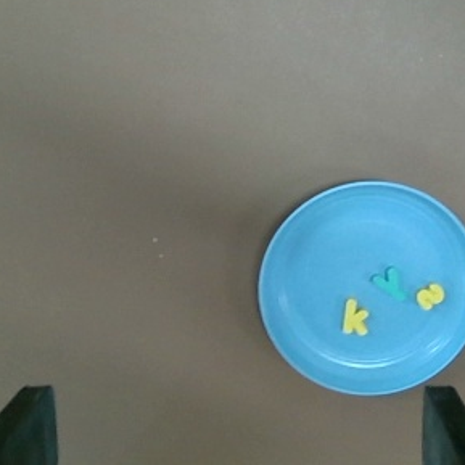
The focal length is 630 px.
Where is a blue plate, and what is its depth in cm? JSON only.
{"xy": [369, 245], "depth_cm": 56.6}
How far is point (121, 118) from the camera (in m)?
0.557
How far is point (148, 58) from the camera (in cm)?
55.0
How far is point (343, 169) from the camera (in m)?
0.562
